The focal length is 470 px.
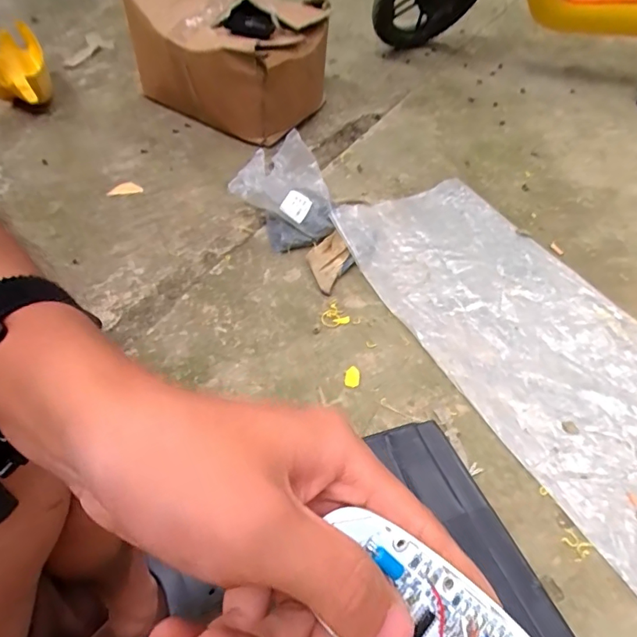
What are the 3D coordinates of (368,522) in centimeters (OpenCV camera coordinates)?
(1.6, 6.5, 14.9)

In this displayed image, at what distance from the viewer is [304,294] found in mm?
844

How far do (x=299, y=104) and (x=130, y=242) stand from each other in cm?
52.0

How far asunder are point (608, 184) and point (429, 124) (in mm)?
445

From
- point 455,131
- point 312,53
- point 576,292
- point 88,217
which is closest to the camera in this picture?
point 576,292

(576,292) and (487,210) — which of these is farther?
(487,210)

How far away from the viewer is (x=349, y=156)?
43.25 inches

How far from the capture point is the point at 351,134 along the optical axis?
1.16m

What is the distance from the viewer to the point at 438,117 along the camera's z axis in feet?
4.01

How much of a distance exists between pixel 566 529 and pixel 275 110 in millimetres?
971

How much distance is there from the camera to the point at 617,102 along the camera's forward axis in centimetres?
129.6

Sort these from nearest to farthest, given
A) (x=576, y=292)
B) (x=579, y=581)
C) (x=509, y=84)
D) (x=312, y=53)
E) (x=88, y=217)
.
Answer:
1. (x=579, y=581)
2. (x=576, y=292)
3. (x=88, y=217)
4. (x=312, y=53)
5. (x=509, y=84)

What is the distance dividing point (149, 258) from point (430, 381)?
1.869 ft

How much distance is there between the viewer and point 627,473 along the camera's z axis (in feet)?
2.13

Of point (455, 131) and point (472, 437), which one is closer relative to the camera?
point (472, 437)

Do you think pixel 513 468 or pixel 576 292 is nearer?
pixel 513 468

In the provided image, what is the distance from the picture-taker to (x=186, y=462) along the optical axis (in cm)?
13.1

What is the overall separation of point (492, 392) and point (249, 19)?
90.1 cm

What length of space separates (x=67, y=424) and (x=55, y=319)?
0.159ft

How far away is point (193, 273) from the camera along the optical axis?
0.87 meters

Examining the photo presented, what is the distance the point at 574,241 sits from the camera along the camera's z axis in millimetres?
936

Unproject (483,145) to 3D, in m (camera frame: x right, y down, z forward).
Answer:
(0.407, -0.429, 1.150)

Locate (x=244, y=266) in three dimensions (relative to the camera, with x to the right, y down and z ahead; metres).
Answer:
(-0.142, -0.101, 0.895)
